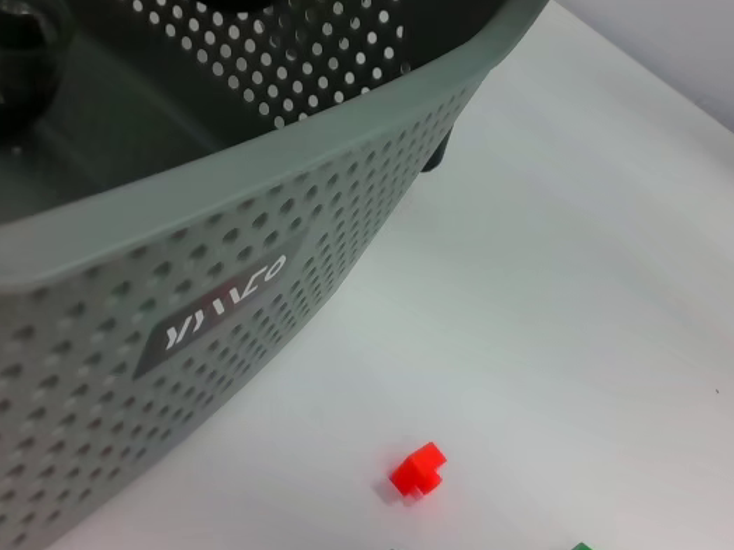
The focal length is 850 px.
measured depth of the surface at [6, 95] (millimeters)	335
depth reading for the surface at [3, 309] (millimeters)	125
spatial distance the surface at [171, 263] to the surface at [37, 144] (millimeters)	231
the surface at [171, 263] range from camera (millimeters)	159
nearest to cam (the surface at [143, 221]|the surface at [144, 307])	surface at [143, 221]
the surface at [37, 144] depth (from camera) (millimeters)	359
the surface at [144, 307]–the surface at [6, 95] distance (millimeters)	213
